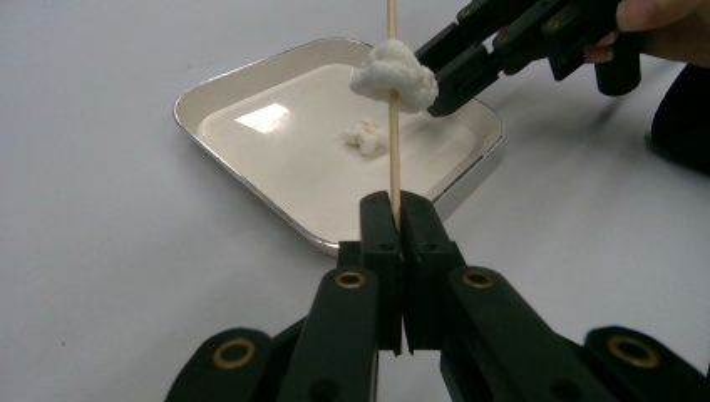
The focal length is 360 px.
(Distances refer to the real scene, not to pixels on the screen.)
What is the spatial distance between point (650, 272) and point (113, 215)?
0.852 ft

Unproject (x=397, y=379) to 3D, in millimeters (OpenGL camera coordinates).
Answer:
(16, -65, -133)

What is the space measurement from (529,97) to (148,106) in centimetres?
27.0

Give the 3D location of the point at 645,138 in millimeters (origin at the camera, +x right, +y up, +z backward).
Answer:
(208, 45, -258)

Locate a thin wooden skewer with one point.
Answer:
(394, 158)

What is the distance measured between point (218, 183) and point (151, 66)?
131 mm

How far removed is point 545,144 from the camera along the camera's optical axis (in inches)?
9.46

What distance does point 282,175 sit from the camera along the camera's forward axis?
0.194 meters

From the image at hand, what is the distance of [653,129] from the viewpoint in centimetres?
24.6

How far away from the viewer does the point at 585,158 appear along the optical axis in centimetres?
23.5

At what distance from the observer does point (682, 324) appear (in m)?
0.160

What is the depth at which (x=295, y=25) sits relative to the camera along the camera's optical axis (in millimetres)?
321

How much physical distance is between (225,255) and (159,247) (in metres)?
0.029

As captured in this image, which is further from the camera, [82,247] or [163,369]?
[82,247]

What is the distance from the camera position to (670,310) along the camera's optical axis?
16.4 cm

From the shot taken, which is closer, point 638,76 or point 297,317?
point 297,317

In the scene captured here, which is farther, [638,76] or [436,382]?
[638,76]

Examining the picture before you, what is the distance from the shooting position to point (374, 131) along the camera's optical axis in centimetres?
20.6
